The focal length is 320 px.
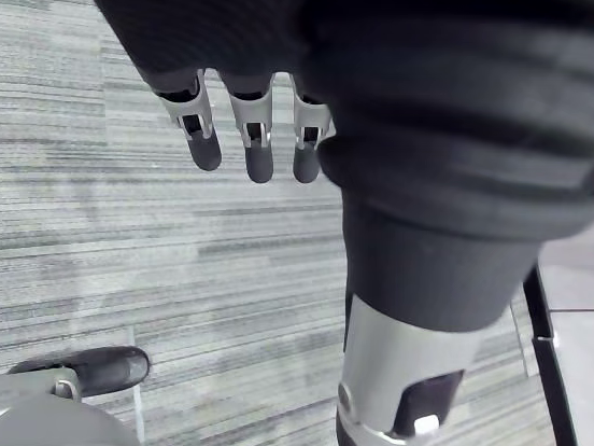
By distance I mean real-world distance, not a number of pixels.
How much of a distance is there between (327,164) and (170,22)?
4.8 centimetres

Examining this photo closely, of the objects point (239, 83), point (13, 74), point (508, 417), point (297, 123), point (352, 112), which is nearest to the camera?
point (352, 112)

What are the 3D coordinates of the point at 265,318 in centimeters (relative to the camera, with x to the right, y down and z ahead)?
(-6.0, 18.3, 62.7)

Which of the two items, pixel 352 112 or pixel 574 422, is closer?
pixel 352 112

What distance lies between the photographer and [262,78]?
0.414 ft

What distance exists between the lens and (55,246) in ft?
1.770

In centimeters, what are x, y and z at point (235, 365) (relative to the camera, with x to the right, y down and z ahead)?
(-11.1, 25.8, 59.5)

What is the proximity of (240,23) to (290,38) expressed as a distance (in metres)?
0.012

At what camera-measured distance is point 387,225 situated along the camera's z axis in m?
0.061

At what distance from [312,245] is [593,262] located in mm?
753

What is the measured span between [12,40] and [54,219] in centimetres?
31.3

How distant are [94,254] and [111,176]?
13.5 centimetres

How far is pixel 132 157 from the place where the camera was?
59.9cm

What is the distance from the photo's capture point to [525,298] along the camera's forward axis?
2.955 feet

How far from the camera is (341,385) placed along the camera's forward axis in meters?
0.093

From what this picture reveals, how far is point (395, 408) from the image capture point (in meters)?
0.080

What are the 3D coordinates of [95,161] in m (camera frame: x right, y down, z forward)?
(-0.341, -0.105, 0.578)

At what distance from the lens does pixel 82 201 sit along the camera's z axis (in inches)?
22.11

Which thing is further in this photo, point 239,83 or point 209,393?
point 209,393

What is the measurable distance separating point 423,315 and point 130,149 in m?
0.642

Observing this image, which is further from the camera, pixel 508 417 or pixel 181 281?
pixel 508 417

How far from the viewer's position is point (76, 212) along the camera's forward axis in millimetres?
557

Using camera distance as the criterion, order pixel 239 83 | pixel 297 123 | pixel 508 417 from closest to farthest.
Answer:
1. pixel 239 83
2. pixel 297 123
3. pixel 508 417
